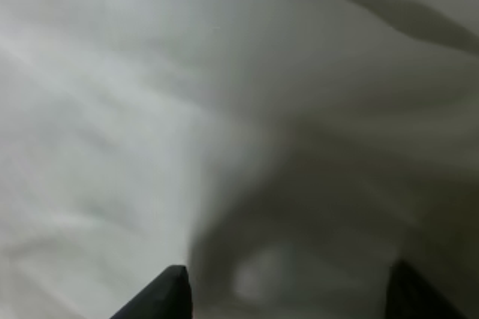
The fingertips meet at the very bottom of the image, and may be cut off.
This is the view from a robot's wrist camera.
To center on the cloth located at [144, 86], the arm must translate left.
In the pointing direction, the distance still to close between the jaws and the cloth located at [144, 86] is 22 mm.
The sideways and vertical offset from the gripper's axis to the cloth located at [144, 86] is 30 mm to the left and 37 mm up.
